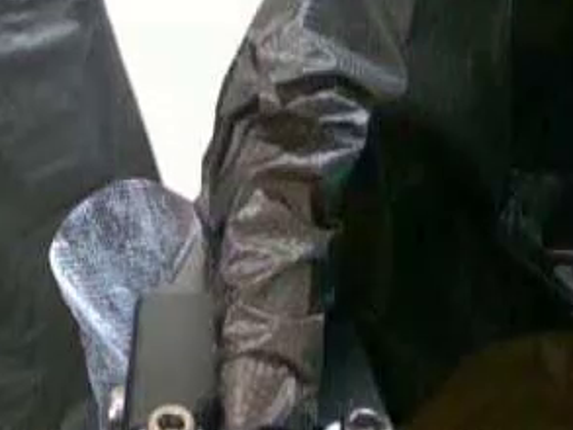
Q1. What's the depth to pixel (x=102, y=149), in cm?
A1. I'd say 40.2 centimeters.

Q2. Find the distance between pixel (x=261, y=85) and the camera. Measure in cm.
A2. Maybe 11.7 centimeters.

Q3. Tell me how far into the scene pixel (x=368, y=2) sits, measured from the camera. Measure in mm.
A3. I'd say 125 millimeters.

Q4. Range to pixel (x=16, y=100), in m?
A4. It's about 0.353 meters away.

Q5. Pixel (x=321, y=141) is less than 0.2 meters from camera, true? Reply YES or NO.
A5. YES

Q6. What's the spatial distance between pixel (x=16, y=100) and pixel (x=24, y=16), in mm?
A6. It comes to 41 millimeters.

